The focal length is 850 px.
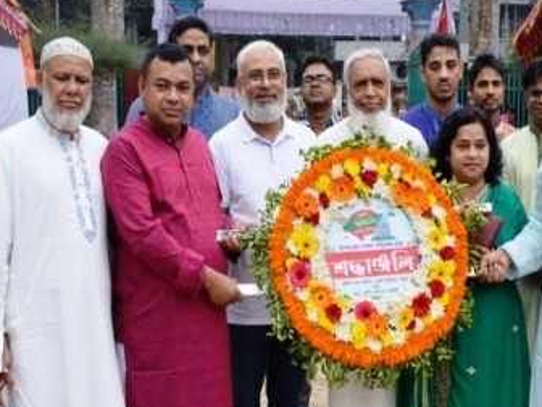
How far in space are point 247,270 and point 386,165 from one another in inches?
29.3

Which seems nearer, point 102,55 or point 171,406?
point 171,406

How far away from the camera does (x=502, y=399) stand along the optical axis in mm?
3338

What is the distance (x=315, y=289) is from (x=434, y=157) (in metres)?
0.79

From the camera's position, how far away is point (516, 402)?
11.0 feet

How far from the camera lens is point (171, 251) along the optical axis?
304 cm

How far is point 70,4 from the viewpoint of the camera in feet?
109

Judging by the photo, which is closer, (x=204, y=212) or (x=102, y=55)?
(x=204, y=212)

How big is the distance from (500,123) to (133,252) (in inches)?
99.3

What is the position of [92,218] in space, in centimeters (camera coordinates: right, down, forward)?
(-66, 6, 318)

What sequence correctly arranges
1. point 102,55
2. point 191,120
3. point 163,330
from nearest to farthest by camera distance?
point 163,330
point 191,120
point 102,55

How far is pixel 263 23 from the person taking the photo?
1632cm

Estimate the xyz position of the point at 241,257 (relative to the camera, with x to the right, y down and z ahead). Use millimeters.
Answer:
(-126, 231, 3645)

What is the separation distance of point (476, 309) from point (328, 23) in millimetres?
13951

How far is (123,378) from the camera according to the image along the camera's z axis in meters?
3.29

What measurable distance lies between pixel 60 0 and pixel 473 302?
3229cm

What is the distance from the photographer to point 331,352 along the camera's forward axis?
3227 mm

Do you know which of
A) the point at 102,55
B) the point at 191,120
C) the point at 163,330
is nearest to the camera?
the point at 163,330

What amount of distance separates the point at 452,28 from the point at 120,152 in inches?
487

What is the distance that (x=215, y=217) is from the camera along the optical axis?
10.9 feet

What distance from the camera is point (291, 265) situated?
10.6ft

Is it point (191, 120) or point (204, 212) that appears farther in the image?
point (191, 120)

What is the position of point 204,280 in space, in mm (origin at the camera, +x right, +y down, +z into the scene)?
(-241, 277, 3098)
